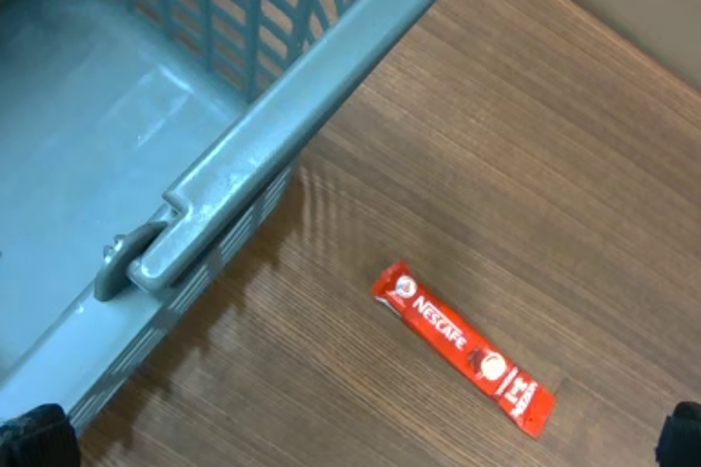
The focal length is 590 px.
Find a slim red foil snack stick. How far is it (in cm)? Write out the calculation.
Pixel: (525, 400)
Edge pixels: (384, 275), (545, 418)
Span in the image = √((545 − 384)² + (418 − 275)²) = 215 px
Physical span ≈ 15.5 cm
Depth = focal length × physical span / span in the image = 590 × 15.5 / 215 = 42.5 cm
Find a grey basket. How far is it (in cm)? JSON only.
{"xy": [195, 20], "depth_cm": 37.5}
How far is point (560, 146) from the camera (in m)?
0.484
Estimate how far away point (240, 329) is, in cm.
41.0
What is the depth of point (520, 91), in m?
0.492
